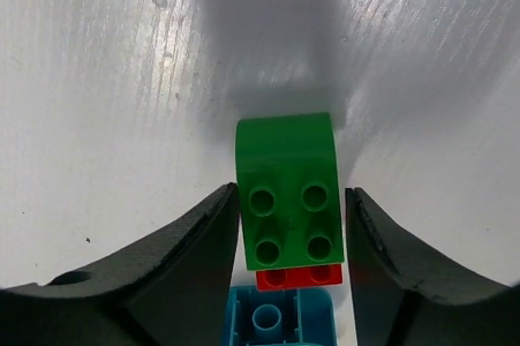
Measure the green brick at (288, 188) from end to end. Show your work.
True size ≈ 4.9 cm
Opposite edges: (282, 116), (295, 267)
Size in the image = √((295 - 282)² + (267 - 116)²) = 152 px
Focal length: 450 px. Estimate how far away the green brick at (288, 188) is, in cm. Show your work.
Depth = focal length × true size / size in the image = 450 × 4.9 / 152 = 14.5 cm
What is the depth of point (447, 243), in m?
0.201
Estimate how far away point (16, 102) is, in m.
0.145
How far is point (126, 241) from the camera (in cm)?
18.9
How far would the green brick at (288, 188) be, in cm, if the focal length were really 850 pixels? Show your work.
Depth = focal length × true size / size in the image = 850 × 4.9 / 152 = 27.4 cm
